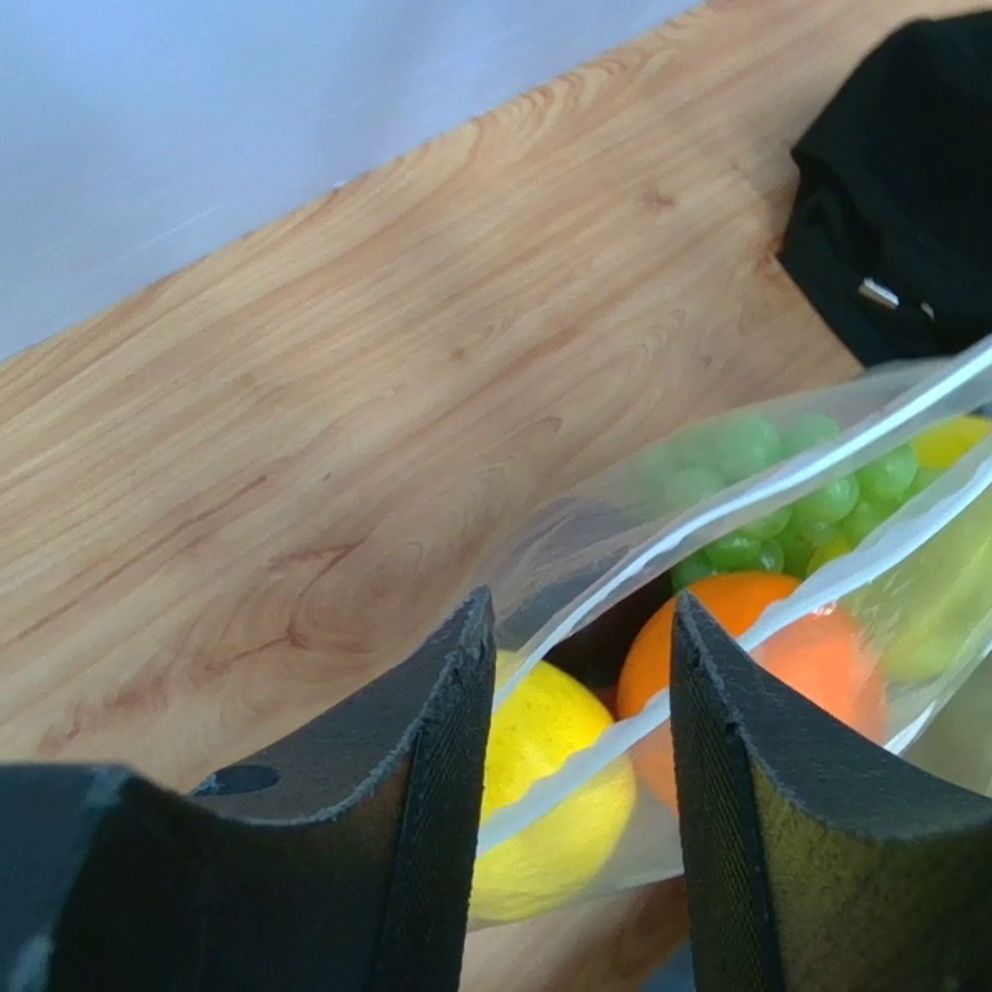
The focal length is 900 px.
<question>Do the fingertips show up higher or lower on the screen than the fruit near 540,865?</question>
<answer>The fingertips are higher in the image.</answer>
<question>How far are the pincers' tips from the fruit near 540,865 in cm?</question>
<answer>Around 10.9 centimeters, I'd say.</answer>
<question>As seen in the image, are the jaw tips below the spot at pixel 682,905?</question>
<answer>No.</answer>
